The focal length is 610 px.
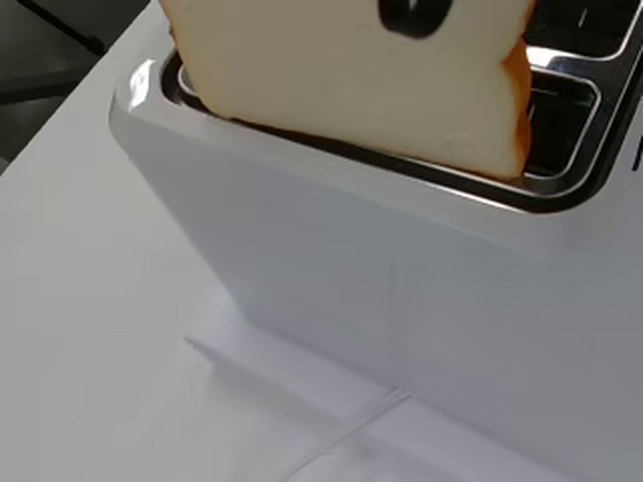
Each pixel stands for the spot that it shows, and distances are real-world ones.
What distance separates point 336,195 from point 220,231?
4.20 inches

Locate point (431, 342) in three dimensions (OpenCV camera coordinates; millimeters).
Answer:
(49, 46, 279)

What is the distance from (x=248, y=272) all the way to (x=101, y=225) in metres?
0.223

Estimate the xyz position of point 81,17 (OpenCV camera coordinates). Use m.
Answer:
(-0.604, -0.559, 1.530)

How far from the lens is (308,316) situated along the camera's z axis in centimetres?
34.0

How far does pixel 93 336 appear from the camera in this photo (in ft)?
1.480

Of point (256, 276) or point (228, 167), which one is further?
point (256, 276)

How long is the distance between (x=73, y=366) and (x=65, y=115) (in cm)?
25.7

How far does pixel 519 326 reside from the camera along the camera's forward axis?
8.84 inches

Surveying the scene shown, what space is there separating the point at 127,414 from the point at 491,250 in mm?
312

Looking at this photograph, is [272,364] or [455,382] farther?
[272,364]

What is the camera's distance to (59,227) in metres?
0.511

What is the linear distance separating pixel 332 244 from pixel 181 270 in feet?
0.808

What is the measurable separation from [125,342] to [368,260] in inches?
10.46

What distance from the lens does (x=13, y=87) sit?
110.5 centimetres

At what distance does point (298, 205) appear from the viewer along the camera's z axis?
232 millimetres

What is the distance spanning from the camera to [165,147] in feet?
0.825

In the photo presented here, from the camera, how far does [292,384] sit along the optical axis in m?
0.394

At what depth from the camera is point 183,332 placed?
43.6 cm

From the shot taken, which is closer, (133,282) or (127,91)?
(127,91)

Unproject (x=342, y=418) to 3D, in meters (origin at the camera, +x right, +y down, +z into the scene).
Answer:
(0.011, 0.110, 0.378)

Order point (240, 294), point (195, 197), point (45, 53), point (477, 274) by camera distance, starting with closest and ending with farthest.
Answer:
point (477, 274), point (195, 197), point (240, 294), point (45, 53)

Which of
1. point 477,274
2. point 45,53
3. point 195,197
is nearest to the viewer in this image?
point 477,274
